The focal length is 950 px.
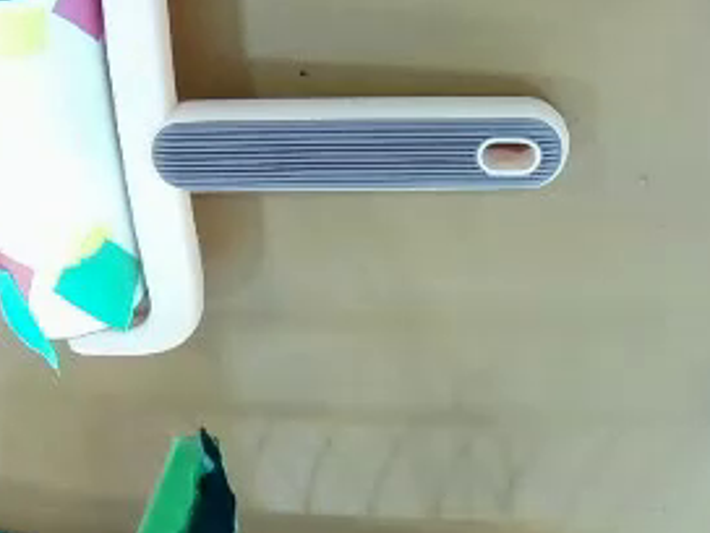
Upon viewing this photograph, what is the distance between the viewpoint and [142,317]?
27.7 centimetres

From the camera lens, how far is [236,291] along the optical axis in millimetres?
308

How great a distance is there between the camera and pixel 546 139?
0.23 m

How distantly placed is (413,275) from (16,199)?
12.0cm

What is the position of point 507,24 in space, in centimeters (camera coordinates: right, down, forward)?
(4.0, -6.4, 24.4)

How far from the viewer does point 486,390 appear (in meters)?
0.31

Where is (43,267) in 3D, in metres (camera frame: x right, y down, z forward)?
(-0.087, 0.002, 0.255)

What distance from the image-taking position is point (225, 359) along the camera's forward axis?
32.6 centimetres

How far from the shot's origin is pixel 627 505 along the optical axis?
33.2 centimetres

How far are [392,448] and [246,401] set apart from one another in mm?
54

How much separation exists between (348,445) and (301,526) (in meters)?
0.05

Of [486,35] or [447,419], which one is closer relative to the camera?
[486,35]

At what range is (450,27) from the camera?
24.7cm

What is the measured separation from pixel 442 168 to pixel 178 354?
13.7cm

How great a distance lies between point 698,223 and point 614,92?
0.160 feet

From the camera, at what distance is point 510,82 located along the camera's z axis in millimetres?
251

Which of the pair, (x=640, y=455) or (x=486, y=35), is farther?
(x=640, y=455)

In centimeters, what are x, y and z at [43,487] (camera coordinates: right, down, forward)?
(-13.6, 9.5, 38.9)

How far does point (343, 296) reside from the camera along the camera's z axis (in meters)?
0.30

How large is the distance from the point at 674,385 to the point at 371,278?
105 mm

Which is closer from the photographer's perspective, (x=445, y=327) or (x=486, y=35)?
(x=486, y=35)
